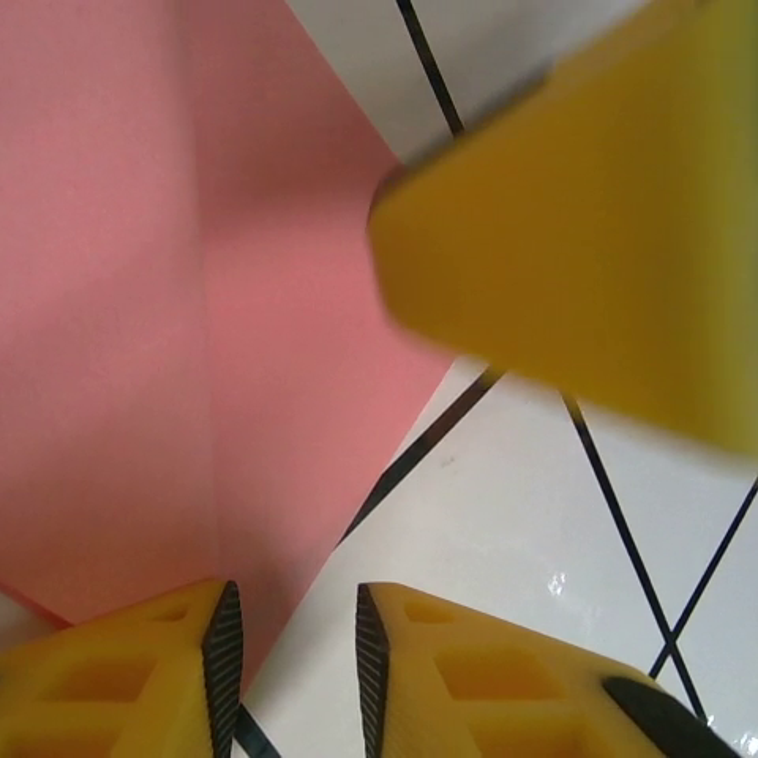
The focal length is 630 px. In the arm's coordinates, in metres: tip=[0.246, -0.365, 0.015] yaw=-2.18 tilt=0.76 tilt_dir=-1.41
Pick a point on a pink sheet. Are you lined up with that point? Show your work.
Pink sheet: pixel (92, 343)
Going straight down, the gripper lands at: (269, 597)
Gap right in the picture ≈ -0.030 m
Gap up in the picture ≈ 0.039 m
Picture right, in the arm's axes = (cos(yaw), sin(yaw)) = (cos(-2.18), sin(-2.18)) = (-0.572, -0.820)
Picture up, in the arm's axes = (-sin(yaw), cos(yaw)) = (0.820, -0.572)
Move = gap right × picture right + gap up × picture up = -0.030 × (-0.572, -0.820) + 0.039 × (0.820, -0.572) = (0.049, 0.002) m
Goal = tip + move = (0.246, -0.365) + (0.049, 0.002) = (0.295, -0.363) m
Length of the move = √(0.049² + 0.002²) = 0.049 m
Lined up (within 0.02 m)? 0.049 ≥ 0.02, so no
